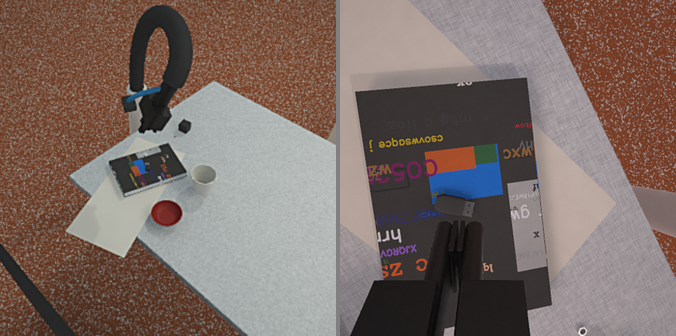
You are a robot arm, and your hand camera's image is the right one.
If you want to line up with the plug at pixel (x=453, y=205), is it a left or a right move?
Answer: left
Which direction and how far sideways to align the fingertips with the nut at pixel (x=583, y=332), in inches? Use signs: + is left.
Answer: -4.4
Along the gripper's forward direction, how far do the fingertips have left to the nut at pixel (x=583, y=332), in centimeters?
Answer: 12.6
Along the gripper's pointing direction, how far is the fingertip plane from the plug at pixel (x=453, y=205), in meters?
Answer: 0.144
